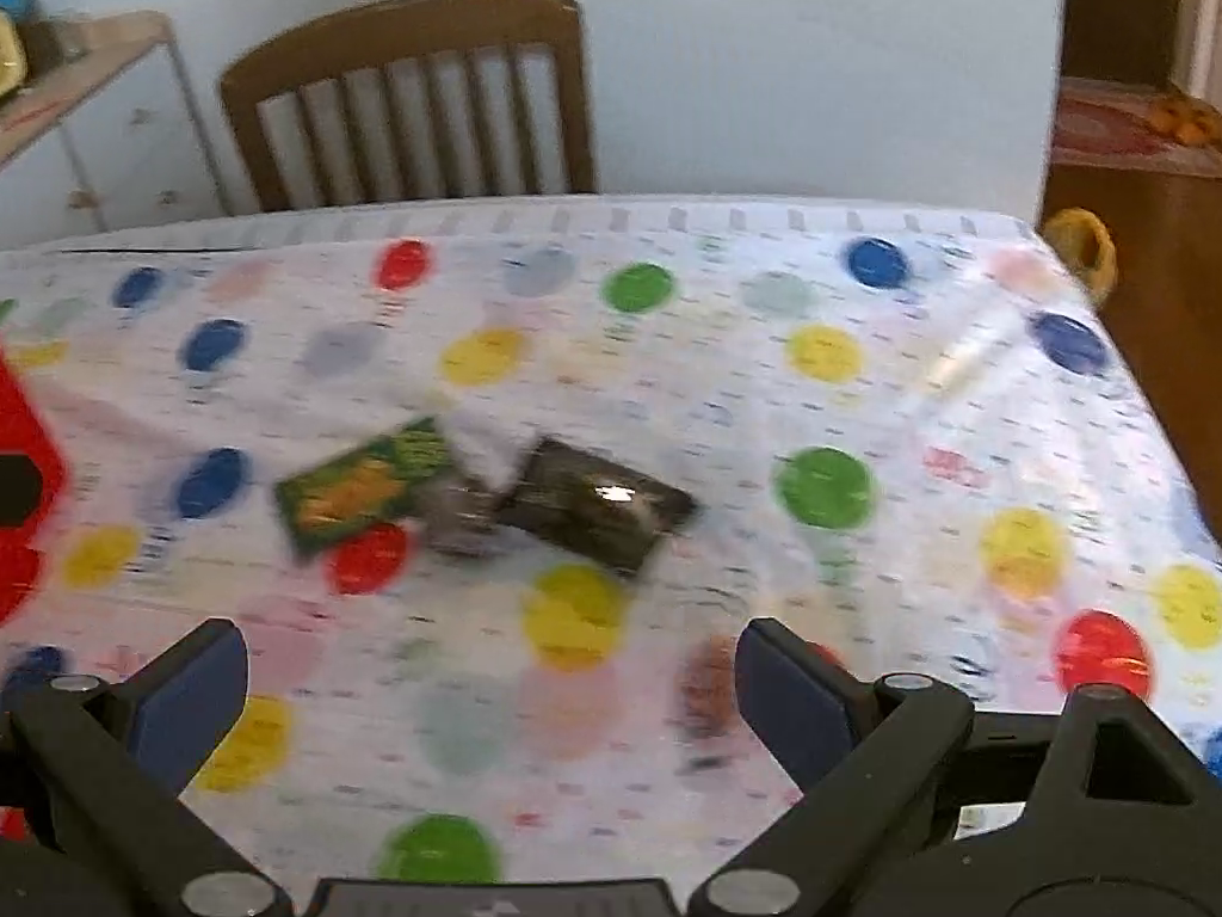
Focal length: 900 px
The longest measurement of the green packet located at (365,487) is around 8.4 centimetres.
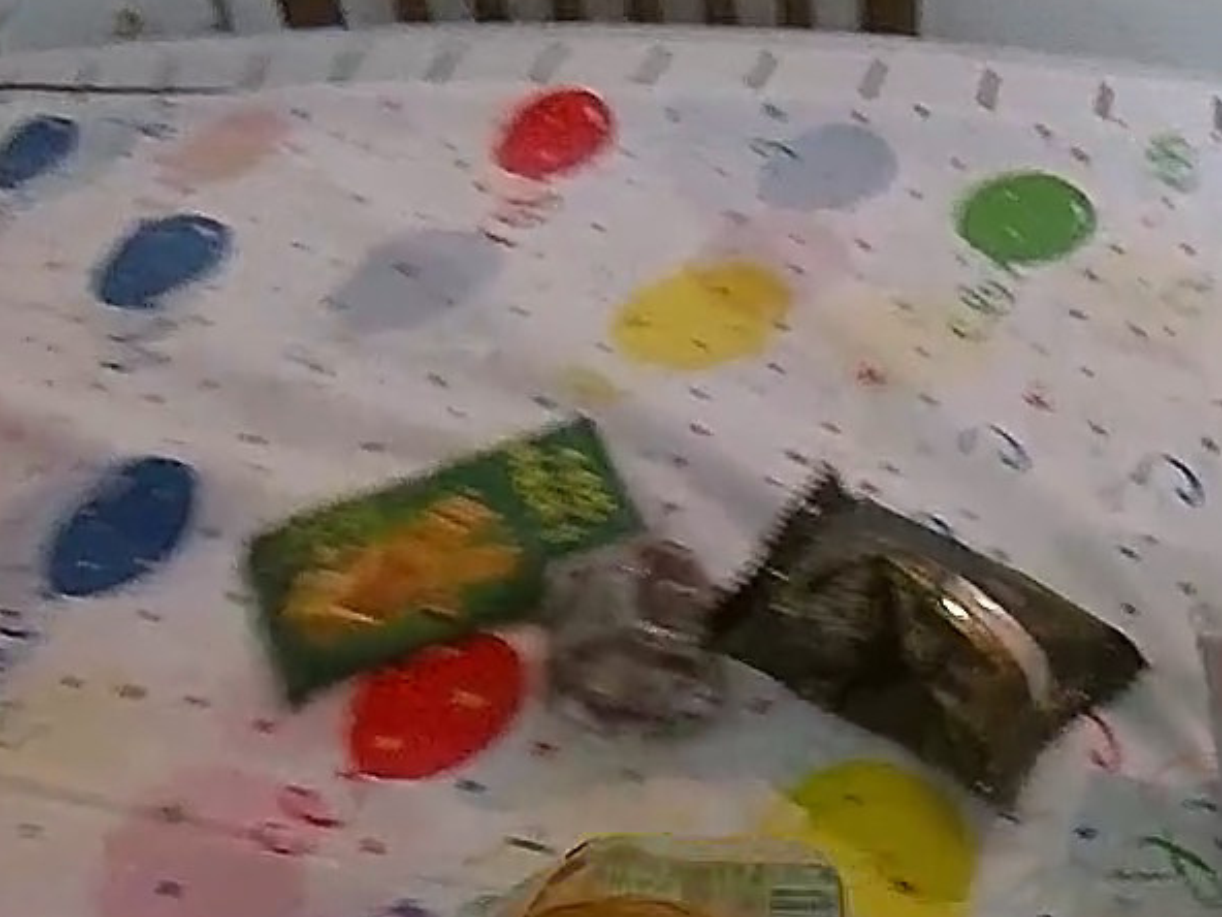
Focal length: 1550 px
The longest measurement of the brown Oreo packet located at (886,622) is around 6.8 centimetres.
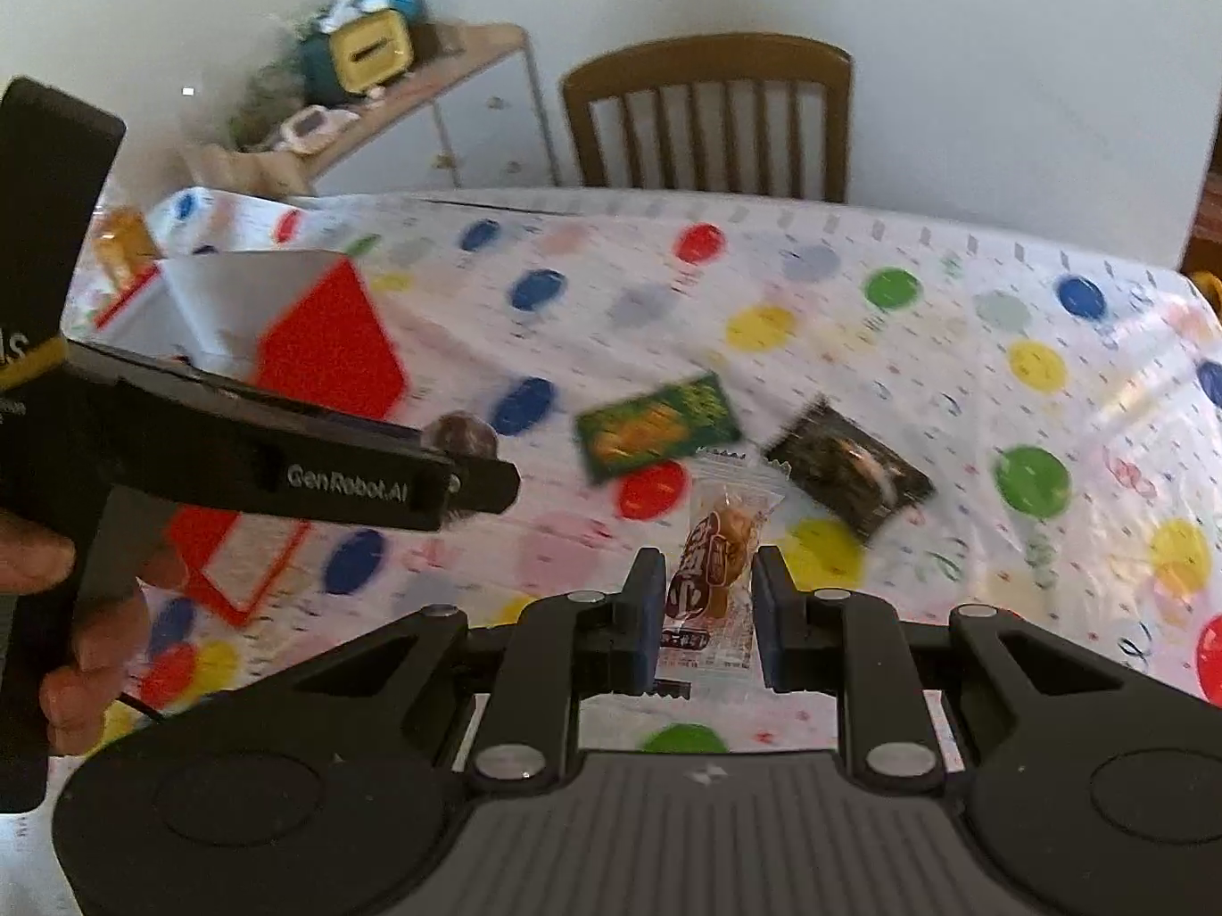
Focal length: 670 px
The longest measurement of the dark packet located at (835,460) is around 6.7 centimetres.
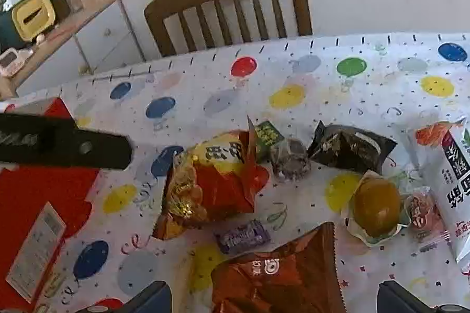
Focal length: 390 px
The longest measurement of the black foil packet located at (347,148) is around 6.8 centimetres.
